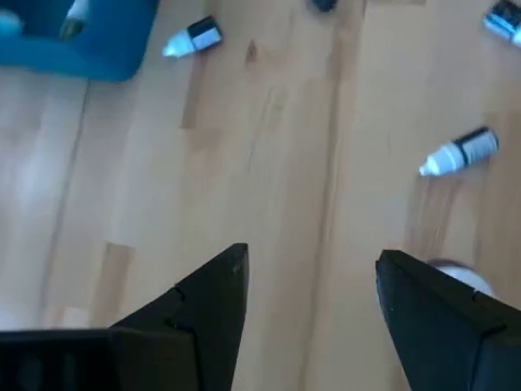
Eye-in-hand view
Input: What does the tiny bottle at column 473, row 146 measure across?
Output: roughly 17 mm
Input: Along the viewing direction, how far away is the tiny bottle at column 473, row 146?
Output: roughly 218 mm
